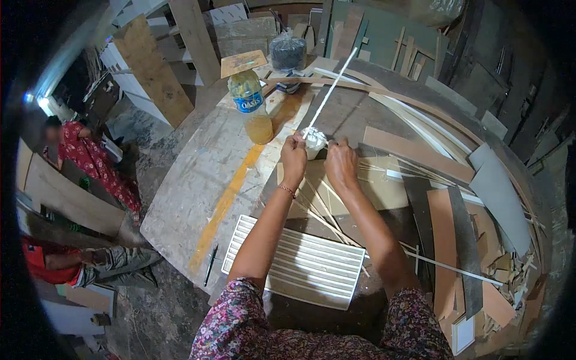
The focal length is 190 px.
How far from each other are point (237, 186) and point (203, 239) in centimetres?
20.8

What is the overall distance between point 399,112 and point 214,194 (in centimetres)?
74.6

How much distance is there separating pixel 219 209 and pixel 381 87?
79.2 cm

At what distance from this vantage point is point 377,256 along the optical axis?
303 mm

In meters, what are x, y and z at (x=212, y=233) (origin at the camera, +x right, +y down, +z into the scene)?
(-0.269, 0.148, 0.521)

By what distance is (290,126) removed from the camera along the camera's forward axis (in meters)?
0.651

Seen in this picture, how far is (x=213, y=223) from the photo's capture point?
53.3 cm

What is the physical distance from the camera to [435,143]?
541 mm

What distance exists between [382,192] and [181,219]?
0.650 metres

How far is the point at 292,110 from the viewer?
69.1cm

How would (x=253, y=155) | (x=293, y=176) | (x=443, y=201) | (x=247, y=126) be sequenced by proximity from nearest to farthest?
(x=293, y=176)
(x=443, y=201)
(x=247, y=126)
(x=253, y=155)

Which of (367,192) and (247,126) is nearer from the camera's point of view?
(367,192)

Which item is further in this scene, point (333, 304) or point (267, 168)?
point (267, 168)

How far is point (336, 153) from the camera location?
33.9cm

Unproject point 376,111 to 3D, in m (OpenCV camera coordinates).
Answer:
(0.293, -0.282, 0.609)

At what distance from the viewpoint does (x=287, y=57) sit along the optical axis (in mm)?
756

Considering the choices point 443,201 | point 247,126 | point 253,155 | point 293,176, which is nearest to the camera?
point 293,176

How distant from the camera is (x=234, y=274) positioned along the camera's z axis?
0.286m

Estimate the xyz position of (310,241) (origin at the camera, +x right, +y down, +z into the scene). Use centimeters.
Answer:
(3.0, 13.8, 44.3)

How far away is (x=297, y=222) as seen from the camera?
1.534 ft

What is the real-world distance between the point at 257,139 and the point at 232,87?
226mm

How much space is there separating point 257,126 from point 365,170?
0.354 meters
